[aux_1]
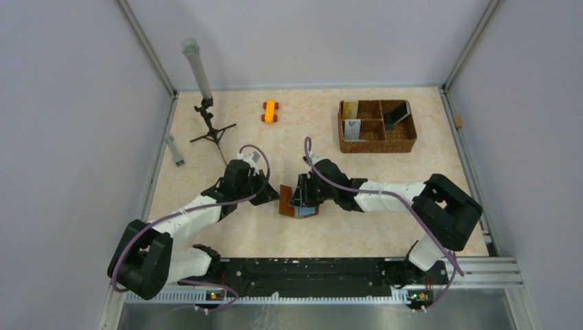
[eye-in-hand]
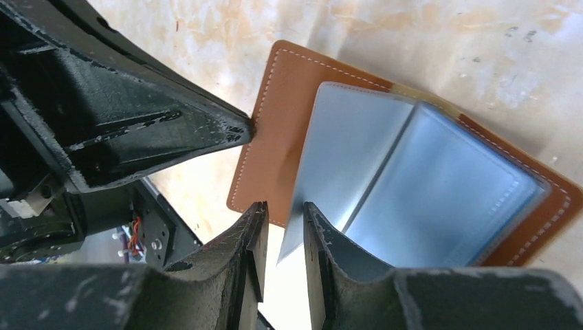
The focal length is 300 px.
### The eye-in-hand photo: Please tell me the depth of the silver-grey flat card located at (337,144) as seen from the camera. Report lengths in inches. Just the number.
5.1

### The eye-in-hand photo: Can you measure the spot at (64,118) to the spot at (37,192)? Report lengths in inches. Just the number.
1.3

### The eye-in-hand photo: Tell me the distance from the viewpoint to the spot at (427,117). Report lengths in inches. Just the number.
4.7

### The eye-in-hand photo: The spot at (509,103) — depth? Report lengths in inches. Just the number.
5.0

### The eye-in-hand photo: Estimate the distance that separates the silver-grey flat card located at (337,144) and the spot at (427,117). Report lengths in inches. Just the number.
1.5

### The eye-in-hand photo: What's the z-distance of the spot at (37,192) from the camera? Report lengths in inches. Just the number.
4.7

